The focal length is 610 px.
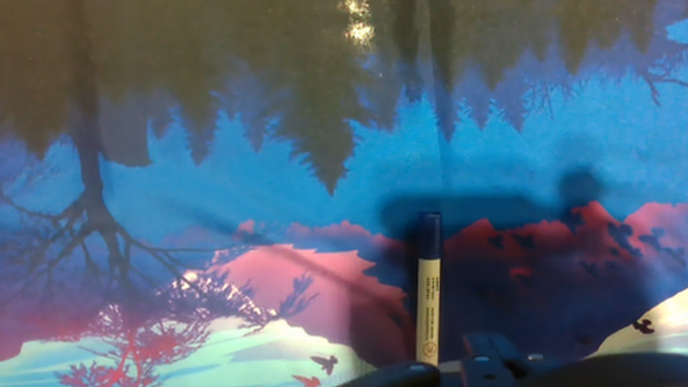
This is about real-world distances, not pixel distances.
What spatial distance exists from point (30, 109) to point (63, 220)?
7.6 centimetres

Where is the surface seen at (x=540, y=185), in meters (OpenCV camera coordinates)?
(0.135, -0.006, 0.413)

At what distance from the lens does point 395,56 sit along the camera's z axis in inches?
15.88

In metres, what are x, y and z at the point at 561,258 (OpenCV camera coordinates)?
(0.152, 0.046, 0.420)

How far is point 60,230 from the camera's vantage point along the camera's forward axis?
43.3cm

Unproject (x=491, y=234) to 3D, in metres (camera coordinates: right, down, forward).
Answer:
(0.103, 0.028, 0.420)

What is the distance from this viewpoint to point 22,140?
425 millimetres

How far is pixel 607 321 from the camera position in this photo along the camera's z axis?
0.426 meters

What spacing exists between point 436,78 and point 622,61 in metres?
0.123

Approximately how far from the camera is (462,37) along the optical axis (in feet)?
1.309

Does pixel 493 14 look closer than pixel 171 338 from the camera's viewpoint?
Yes

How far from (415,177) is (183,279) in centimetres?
17.6

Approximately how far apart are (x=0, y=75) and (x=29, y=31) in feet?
0.114

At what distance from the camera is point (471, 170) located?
413mm

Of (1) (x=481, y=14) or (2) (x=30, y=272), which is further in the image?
(2) (x=30, y=272)

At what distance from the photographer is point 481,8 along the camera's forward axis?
396 millimetres

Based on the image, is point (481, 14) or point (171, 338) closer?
point (481, 14)

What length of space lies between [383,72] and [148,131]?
0.161 m

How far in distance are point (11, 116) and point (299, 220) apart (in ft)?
0.658

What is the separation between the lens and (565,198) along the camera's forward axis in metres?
0.414

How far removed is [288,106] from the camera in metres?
0.413
